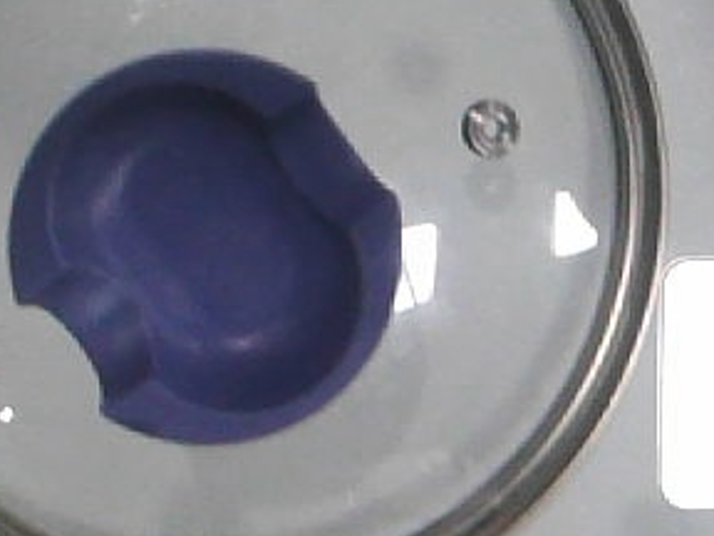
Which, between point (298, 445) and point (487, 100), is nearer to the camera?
point (487, 100)

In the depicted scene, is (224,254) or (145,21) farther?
(145,21)

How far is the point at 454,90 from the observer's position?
0.796ft

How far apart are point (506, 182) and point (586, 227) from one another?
0.062 feet

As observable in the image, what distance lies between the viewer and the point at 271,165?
0.627 ft

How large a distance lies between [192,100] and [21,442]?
0.334 feet

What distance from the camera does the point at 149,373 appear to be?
0.642 ft

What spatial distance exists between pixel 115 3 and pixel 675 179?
118 mm

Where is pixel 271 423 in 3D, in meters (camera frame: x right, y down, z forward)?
(-0.013, 0.024, 0.197)

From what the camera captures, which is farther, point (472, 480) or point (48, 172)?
point (472, 480)

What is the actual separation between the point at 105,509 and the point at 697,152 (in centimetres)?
14.1

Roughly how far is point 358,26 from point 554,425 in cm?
9.2

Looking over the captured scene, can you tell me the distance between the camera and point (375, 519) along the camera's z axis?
26.5 centimetres

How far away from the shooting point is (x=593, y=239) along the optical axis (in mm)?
252

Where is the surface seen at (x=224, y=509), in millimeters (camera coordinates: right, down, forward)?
(-27, 49, 263)

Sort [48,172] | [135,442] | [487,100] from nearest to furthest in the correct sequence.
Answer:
[48,172], [487,100], [135,442]

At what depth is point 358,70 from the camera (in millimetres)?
241

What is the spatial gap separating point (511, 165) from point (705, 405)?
65 mm

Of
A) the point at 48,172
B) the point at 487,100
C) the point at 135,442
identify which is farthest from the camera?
the point at 135,442

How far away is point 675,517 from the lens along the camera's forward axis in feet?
0.87

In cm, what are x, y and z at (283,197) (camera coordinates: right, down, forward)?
(-1.2, -1.1, 19.4)

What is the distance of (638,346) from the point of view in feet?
0.83

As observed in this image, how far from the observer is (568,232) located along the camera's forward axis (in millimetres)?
251
